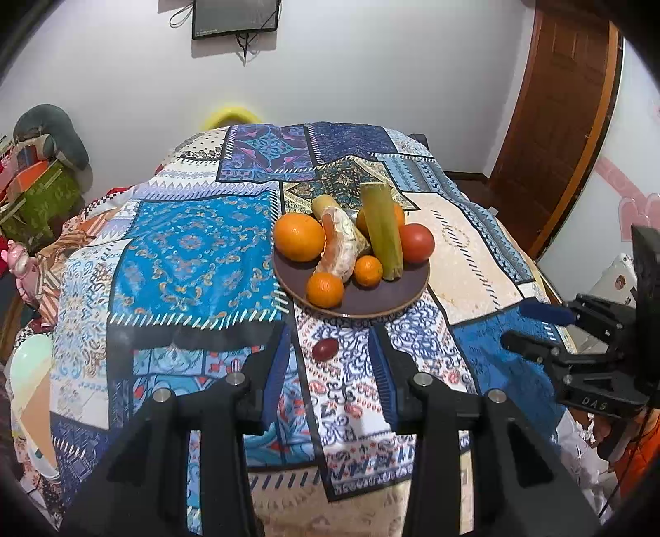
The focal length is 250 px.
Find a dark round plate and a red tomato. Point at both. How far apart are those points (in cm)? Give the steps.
Dark round plate: at (361, 302), depth: about 27.2 cm
Red tomato: at (418, 243), depth: about 29.2 cm
Difference across the image: about 9.8 cm
Depth difference = 29.2 - 27.2 = 2.0 cm
Straight-line distance = sqrt(difference across the image^2 + depth difference^2) = sqrt(9.8^2 + 2.0^2) = 10.0 cm
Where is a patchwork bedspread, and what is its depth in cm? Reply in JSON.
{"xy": [177, 271], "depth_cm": 26.7}
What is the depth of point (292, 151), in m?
0.539
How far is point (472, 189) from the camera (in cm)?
184.4
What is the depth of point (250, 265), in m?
0.287
